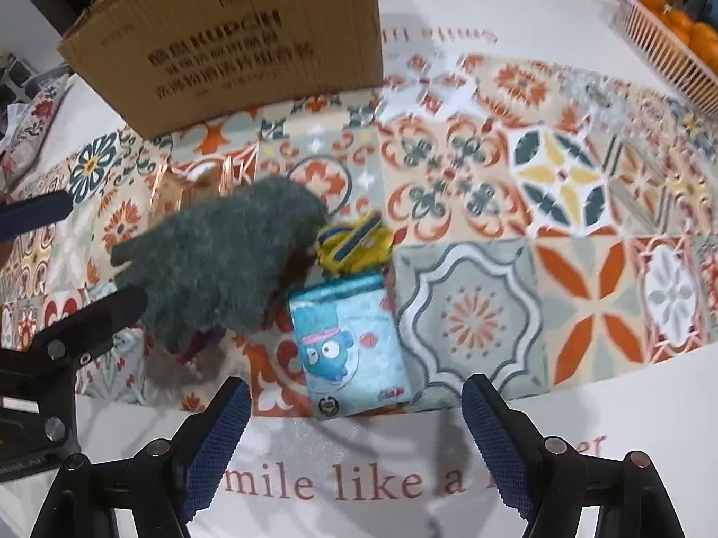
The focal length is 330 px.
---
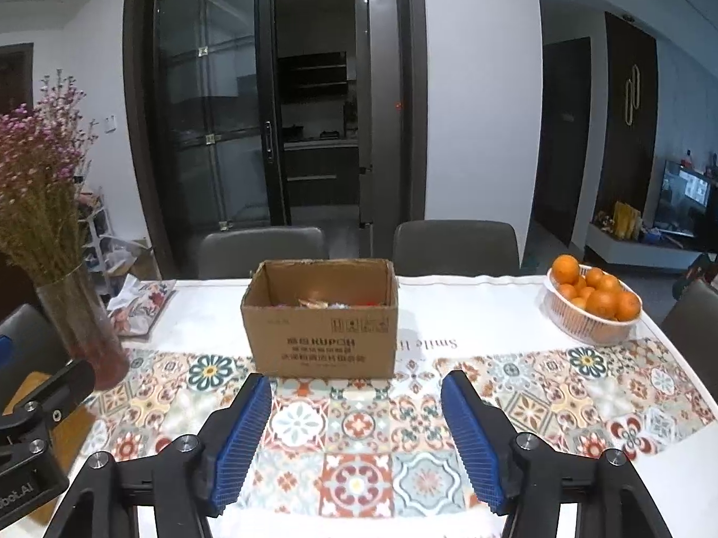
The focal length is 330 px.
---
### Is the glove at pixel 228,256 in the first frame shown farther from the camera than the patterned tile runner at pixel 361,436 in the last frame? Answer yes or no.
no

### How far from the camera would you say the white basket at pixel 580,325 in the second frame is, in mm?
557 mm

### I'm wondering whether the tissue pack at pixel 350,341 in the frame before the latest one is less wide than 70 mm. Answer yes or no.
yes

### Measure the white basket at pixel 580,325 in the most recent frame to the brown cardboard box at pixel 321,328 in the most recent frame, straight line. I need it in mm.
524 mm

